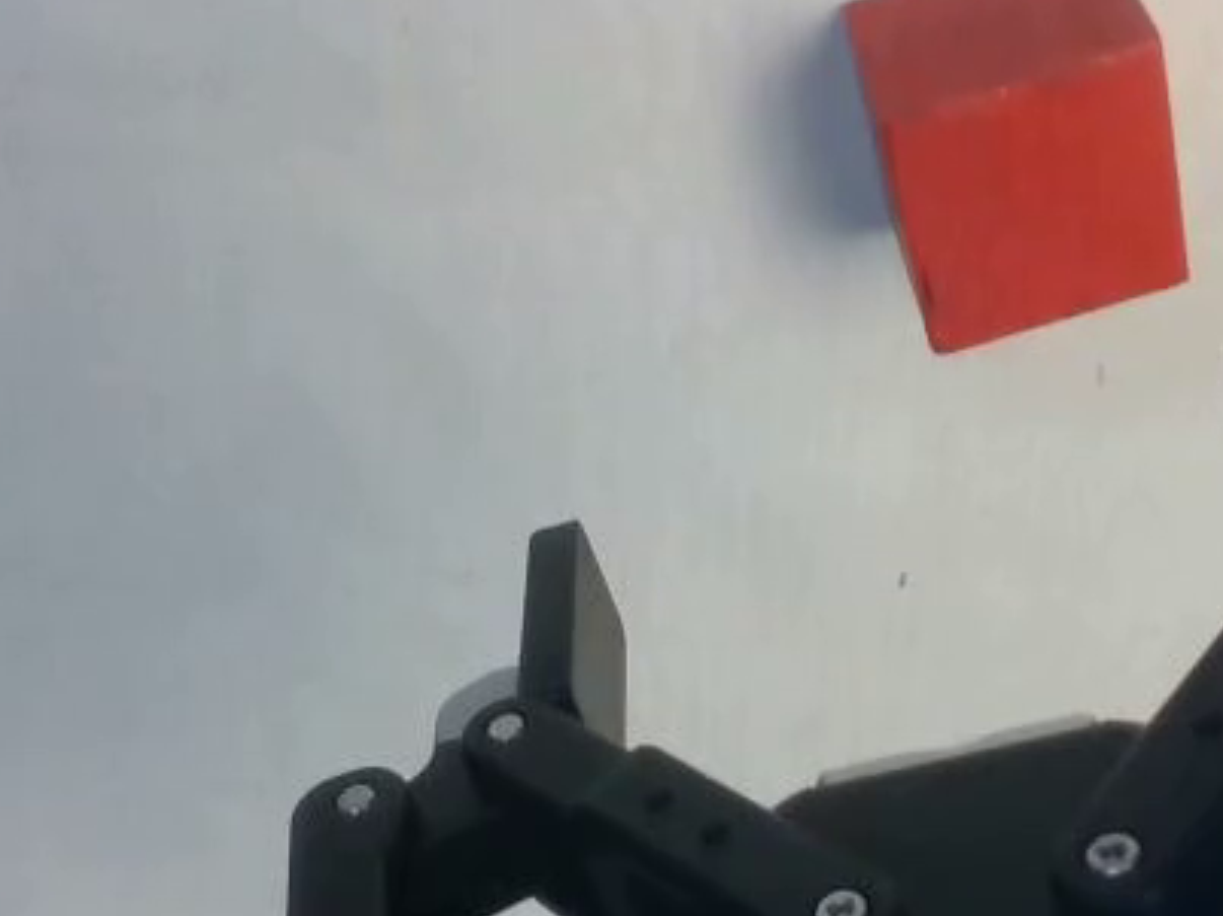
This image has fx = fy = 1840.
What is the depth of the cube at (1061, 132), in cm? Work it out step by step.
Physical size: about 4.9 cm
Edges: (886, 177), (1169, 106)
Size in the image = sqrt((1169 - 886)^2 + (177 - 106)^2) = 292 px
Distance from the camera = focal length * physical size / size in the image = 1840 * 4.9 / 292 = 30.9 cm
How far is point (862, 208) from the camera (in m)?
0.385
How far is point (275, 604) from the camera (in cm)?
44.5
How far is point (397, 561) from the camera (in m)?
0.439
